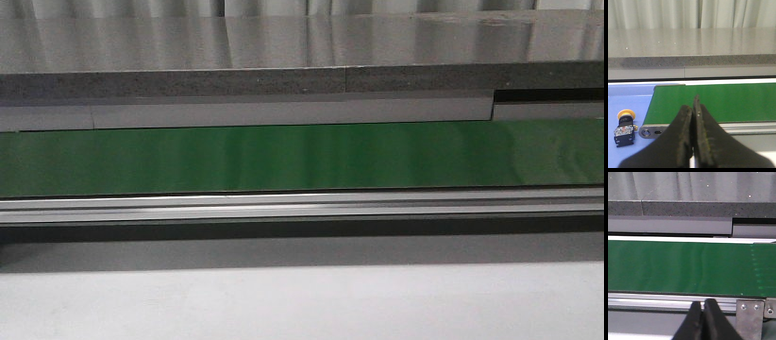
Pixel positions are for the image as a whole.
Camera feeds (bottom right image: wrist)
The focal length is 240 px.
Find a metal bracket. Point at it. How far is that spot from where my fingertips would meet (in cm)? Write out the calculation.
Where the fingertips would meet: at (707, 318), depth ≈ 11.7 cm
Metal bracket: at (749, 319), depth ≈ 30.3 cm
Forward = object depth - fingertip depth = 30.3 - 11.7 = 18.6 cm
Right of the fingertips ≈ 5.8 cm
Down from the fingertips ≈ 5.2 cm
Distance = sqrt(forward^2 + right^2 + down^2) = sqrt(18.6^2 + 5.8^2 + 5.2^2) = 20.2 cm
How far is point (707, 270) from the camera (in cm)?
34.7
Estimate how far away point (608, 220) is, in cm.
62.2
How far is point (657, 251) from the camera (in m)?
0.40
